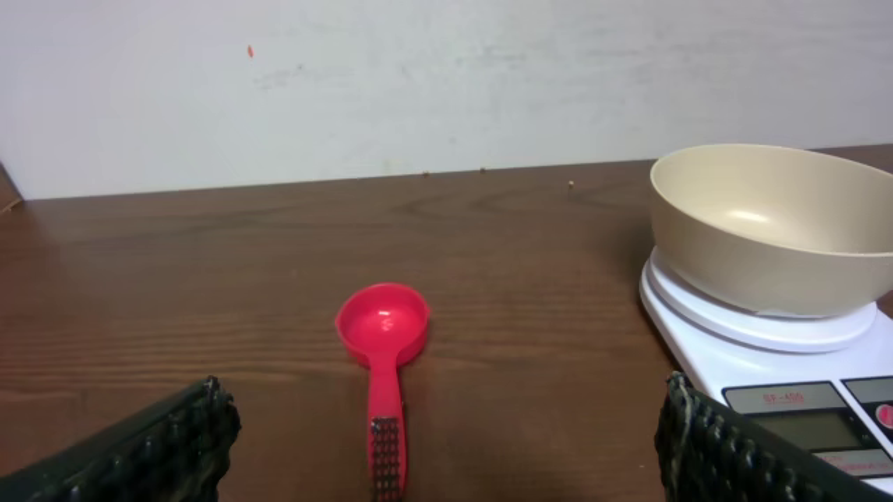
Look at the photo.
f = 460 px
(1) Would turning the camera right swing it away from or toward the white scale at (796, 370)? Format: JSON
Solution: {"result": "toward"}
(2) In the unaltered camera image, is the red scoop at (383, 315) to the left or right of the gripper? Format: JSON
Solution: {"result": "left"}
